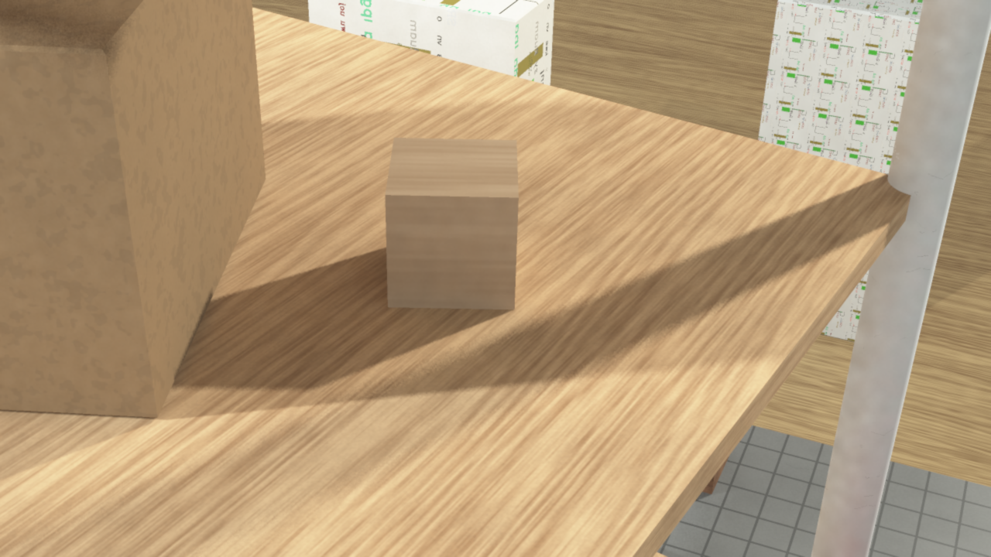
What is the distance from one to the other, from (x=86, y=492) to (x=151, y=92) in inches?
3.05

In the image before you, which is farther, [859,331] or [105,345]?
[859,331]

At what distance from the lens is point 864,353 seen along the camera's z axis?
389 mm

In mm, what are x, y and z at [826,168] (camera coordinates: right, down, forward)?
(95, -32, 371)

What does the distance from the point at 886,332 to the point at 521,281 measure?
0.13m

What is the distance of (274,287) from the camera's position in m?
0.31

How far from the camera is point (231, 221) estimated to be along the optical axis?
0.32 metres

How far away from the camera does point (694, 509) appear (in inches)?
20.34

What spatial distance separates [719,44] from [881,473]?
10.258 ft

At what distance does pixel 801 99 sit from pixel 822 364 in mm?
450

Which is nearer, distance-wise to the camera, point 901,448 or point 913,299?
point 913,299

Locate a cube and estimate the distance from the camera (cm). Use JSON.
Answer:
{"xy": [452, 223], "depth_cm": 29.1}

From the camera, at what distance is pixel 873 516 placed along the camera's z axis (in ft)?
1.38

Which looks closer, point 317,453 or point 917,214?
point 317,453

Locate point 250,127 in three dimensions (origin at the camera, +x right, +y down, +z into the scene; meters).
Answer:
(-0.063, -0.039, 0.334)

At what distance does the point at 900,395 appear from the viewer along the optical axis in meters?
0.39

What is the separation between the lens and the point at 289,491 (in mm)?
247

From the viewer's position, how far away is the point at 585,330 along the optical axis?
0.30 m
